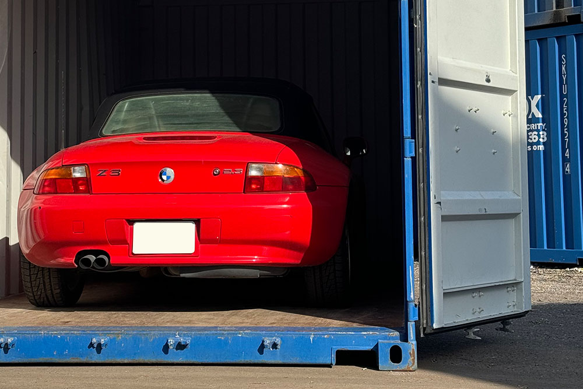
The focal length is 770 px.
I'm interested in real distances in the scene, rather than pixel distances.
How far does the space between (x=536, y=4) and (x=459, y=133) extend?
6641 millimetres

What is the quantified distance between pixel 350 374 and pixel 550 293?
4377mm

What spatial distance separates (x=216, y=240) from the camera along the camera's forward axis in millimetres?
3959

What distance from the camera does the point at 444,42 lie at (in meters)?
3.89

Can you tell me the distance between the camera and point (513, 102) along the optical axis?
4.36m

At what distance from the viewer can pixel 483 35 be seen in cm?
418

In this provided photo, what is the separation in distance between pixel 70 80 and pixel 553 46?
19.7 feet

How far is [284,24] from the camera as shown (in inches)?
411

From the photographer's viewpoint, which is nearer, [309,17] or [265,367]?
[265,367]

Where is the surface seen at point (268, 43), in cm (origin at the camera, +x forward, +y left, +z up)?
(1047, 31, 206)

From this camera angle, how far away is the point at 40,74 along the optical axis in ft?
21.8

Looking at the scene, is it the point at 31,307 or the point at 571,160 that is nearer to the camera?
the point at 31,307

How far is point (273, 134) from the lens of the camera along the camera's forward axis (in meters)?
4.78

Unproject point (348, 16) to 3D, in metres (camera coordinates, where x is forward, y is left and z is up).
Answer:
(10.32, -0.77, 2.39)

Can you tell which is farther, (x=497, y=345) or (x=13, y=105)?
(x=13, y=105)

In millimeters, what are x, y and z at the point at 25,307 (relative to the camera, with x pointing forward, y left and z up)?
(4875, 1692, -716)

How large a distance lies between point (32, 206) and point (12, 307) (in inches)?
41.2

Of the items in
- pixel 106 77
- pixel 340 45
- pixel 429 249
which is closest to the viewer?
pixel 429 249

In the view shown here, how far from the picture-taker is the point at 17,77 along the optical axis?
6.17 m

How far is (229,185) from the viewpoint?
4.02 metres

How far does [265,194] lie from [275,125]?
960 mm

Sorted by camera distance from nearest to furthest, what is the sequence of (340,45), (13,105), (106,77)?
(13,105) → (106,77) → (340,45)

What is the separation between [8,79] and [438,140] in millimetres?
3747
